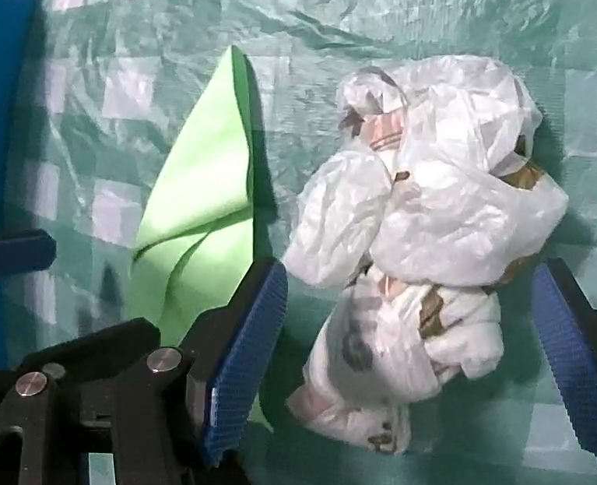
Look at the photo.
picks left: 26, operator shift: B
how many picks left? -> 26 picks
Say which is more distant from the camera: the surface at (388,250) or the surface at (546,409). -> surface at (546,409)
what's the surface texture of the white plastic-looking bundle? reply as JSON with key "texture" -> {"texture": "crumpled"}
how far apart the green cloth seen at (209,188) and the surface at (513,40)
(in centimeters) -> 12.5
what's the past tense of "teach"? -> taught
From the surface at (173,204), how far is the surface at (316,306) in centimeters? -> 6.9
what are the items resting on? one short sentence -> They're on a green and white checked covering.
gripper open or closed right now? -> open
